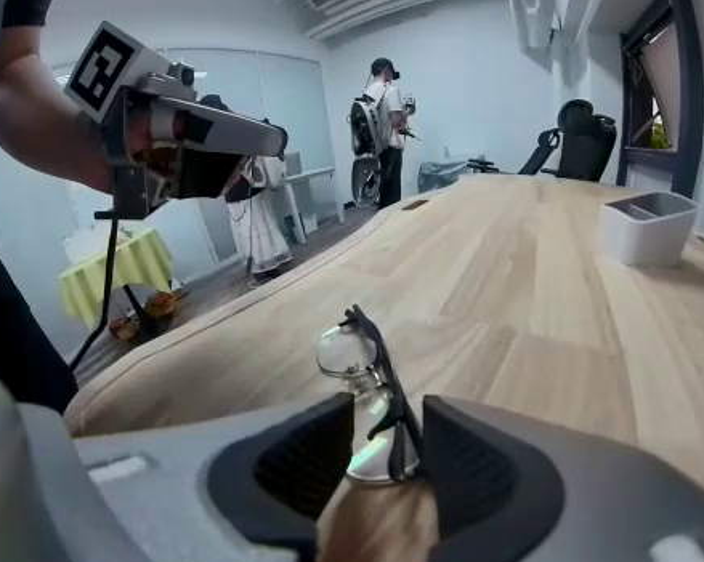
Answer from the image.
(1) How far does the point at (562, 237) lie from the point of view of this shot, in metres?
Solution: roughly 0.283 m
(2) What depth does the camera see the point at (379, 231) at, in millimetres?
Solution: roughly 424 mm
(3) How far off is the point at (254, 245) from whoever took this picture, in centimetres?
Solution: roughly 200.3 cm
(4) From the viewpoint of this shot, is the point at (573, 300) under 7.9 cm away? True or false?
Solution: false
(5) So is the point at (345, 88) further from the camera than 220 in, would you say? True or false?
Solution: false
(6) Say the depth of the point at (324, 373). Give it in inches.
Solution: roughly 6.7 in
